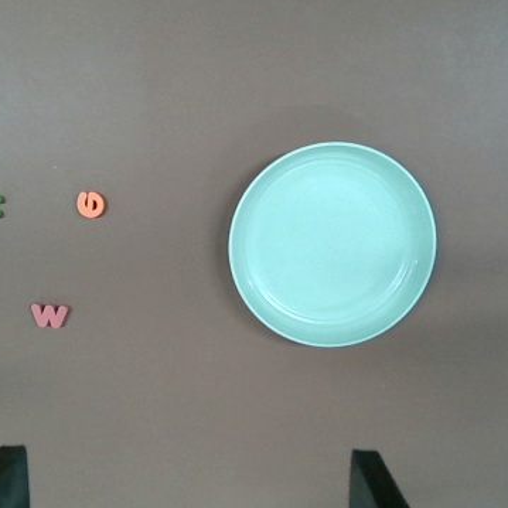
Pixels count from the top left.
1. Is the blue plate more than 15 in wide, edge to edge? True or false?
false
